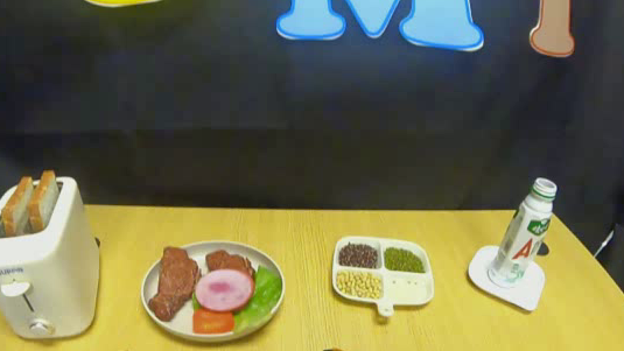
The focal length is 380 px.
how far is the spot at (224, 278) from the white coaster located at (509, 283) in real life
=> Approx. 47.0 centimetres.
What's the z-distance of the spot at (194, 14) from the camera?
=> Approx. 56.2 centimetres.
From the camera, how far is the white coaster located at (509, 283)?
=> Approx. 56.8 centimetres.
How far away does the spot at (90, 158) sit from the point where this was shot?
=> Approx. 66.6 centimetres.
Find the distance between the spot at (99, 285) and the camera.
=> Approx. 49.3 centimetres.
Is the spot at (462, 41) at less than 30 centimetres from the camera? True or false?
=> False.
